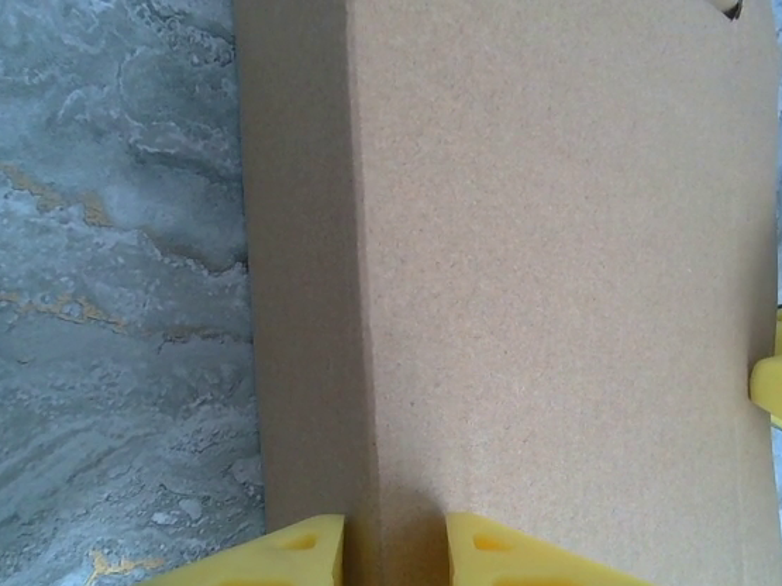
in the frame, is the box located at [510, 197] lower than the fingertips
no
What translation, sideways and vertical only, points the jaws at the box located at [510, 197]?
right 2.4 cm; up 4.9 cm
